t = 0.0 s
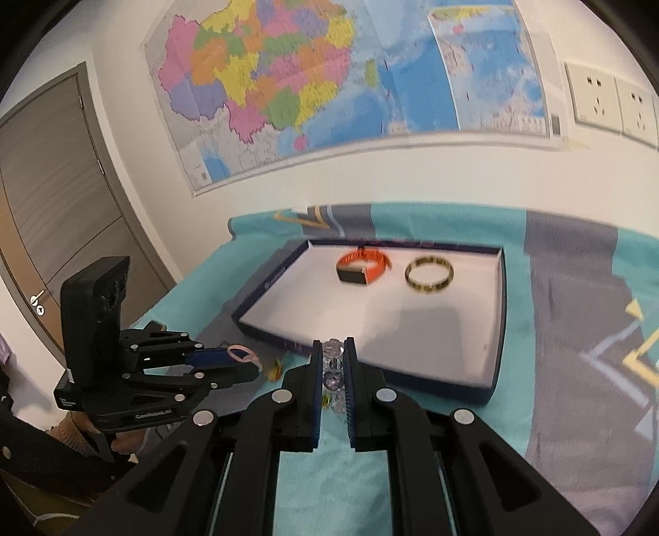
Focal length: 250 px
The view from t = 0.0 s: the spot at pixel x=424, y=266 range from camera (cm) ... 31.3
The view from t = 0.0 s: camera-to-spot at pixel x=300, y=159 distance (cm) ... 43.9
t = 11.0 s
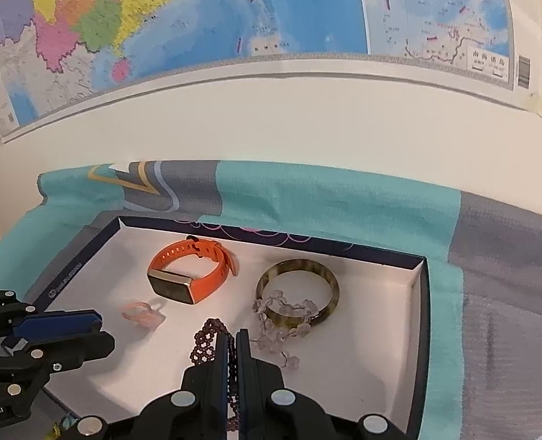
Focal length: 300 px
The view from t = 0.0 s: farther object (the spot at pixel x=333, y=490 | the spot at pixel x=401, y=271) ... spot at pixel x=401, y=271
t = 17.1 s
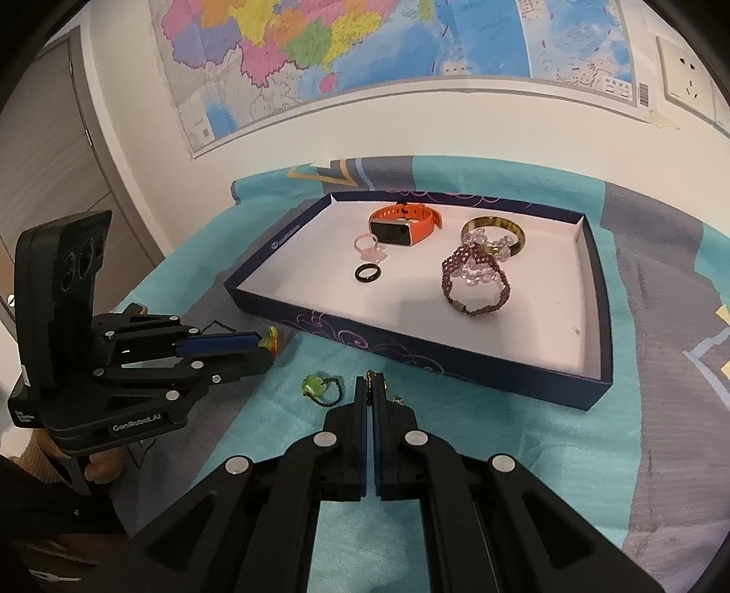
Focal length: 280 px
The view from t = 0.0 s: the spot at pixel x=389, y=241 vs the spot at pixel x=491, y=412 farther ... spot at pixel x=389, y=241
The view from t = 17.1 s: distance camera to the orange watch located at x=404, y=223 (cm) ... 24.2
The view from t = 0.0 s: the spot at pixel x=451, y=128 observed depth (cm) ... 27.0
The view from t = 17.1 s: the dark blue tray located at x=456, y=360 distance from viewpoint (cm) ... 14.3
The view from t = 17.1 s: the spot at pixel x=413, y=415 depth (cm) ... 9.3
